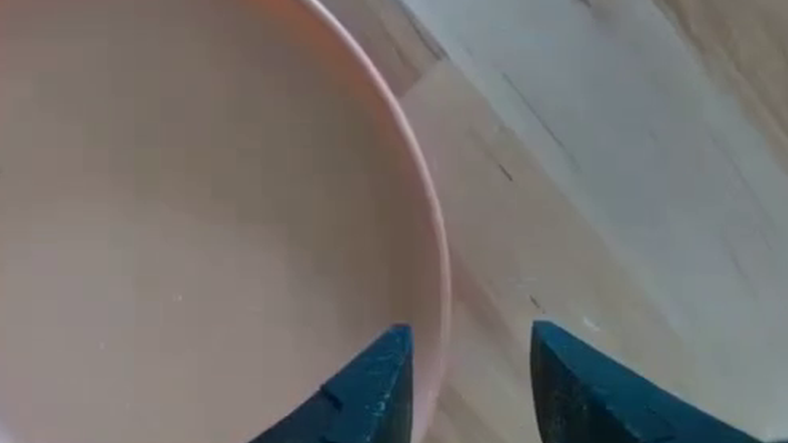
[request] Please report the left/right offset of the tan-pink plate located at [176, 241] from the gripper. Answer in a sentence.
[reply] It comes to 8 centimeters left.
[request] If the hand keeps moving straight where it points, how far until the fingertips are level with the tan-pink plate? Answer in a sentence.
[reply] It's 5 centimeters.
